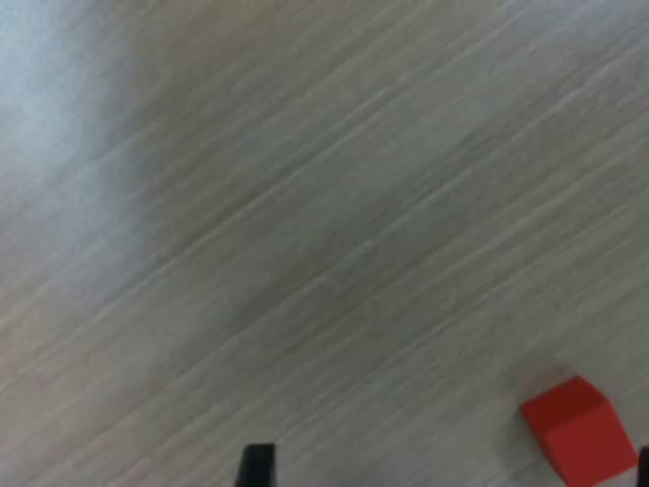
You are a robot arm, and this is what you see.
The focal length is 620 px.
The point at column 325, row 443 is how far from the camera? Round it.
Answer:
The depth is 24 cm.
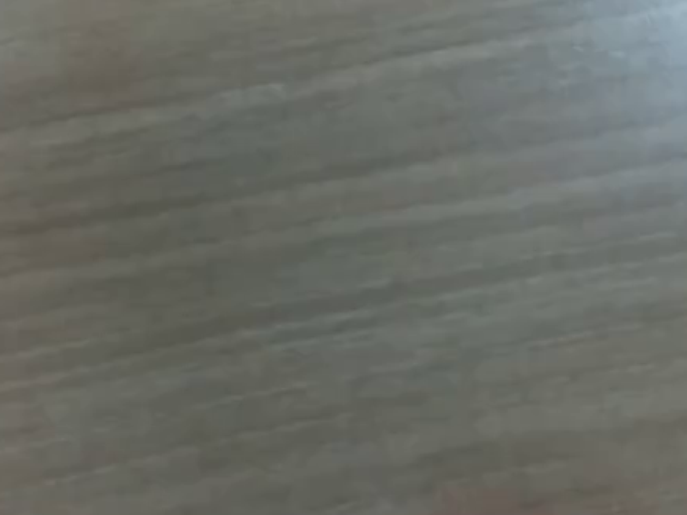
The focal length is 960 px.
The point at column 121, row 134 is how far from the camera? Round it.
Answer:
The depth is 17 cm.
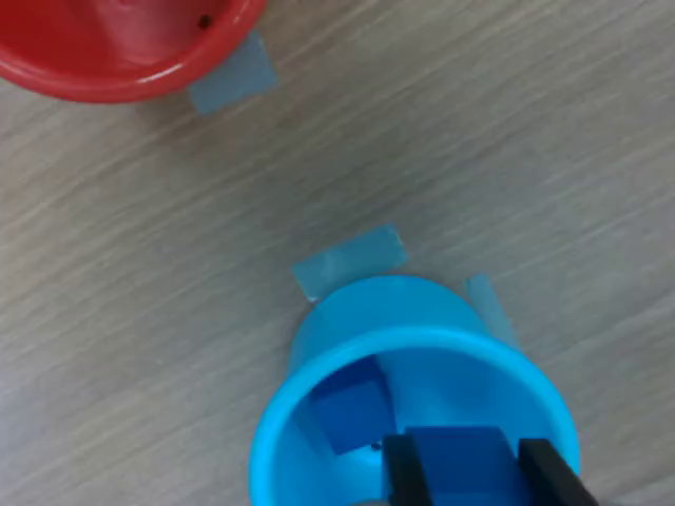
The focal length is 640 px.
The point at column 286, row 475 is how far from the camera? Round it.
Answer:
The depth is 22 cm.
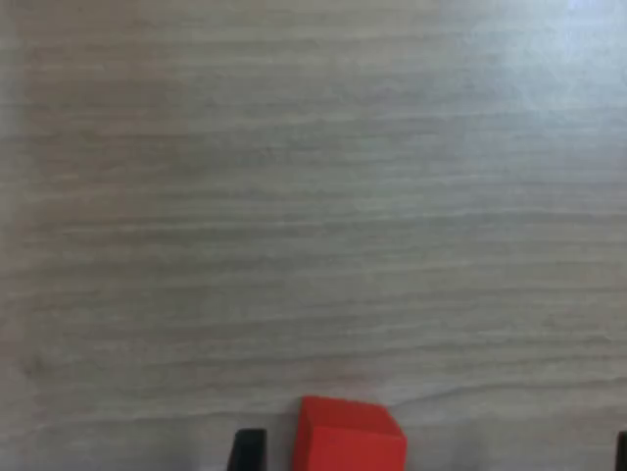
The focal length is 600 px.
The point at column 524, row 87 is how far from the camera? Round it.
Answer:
The depth is 18 cm.
